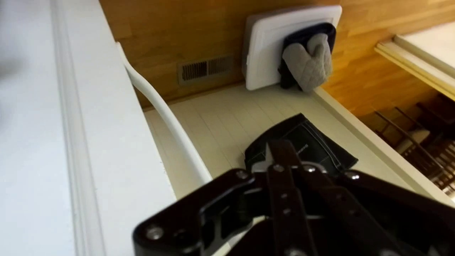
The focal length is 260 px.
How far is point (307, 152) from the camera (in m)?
1.078
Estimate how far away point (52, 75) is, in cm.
36.1
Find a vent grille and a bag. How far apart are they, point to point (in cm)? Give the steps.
Vent grille: pixel (198, 70), depth ~ 131.8 cm
Bag: pixel (318, 150), depth ~ 108.0 cm
Offset across the image ~ 65.2 cm
Depth offset = 131.8 - 108.0 = 23.8 cm
Straight-line distance = sqrt(offset across the image**2 + depth offset**2) = sqrt(65.2**2 + 23.8**2) = 69.4 cm
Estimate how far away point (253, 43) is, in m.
1.220
